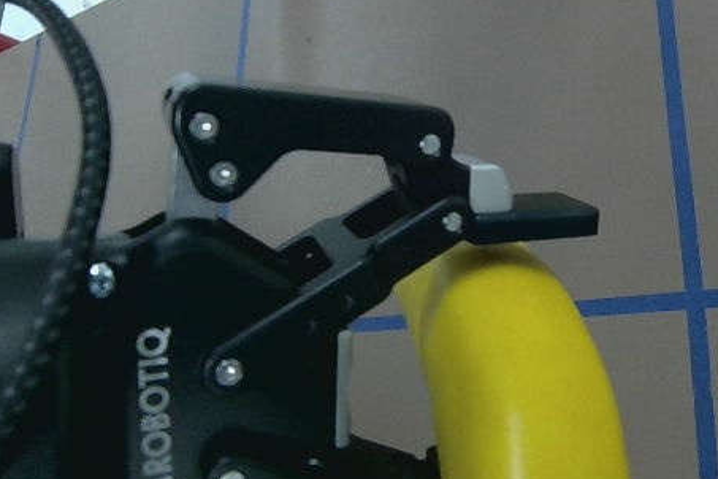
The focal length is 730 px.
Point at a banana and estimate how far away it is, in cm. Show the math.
Position in the image: (527, 422)
Edge pixels: (436, 428), (613, 399)
Span in pixels = √((613 − 436)² + (428 − 399)²) = 179 px
Physical span ≈ 3.6 cm
Depth = focal length × physical span ÷ span in pixels = 730 × 3.6 ÷ 179 = 14.7 cm
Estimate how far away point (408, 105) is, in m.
0.158
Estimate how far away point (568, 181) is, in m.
0.455
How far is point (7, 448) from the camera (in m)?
0.125
